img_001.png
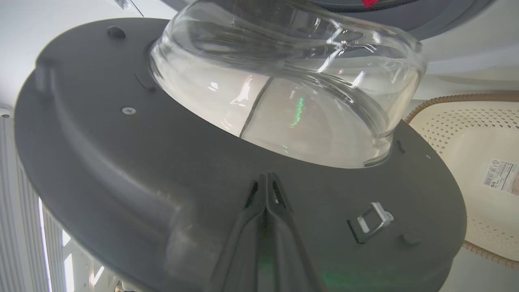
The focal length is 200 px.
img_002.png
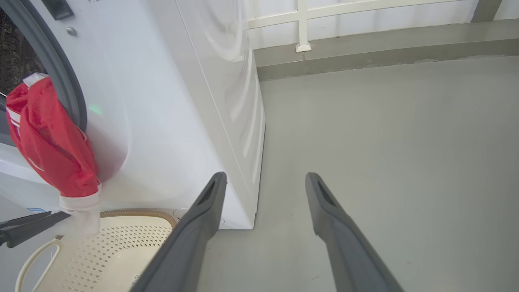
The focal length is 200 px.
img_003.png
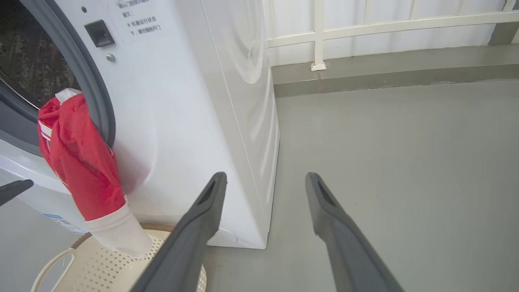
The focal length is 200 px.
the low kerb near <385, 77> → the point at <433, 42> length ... 369 mm
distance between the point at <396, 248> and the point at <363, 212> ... 99 mm
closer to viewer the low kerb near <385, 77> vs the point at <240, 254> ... The point at <240, 254>
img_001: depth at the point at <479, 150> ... 343 mm
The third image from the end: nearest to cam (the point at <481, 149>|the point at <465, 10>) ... The point at <465, 10>
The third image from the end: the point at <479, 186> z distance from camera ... 351 mm
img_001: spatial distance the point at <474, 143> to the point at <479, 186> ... 81 mm
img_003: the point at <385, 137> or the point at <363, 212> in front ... The point at <363, 212>
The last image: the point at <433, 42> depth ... 925 mm
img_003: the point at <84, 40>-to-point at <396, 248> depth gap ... 224 mm
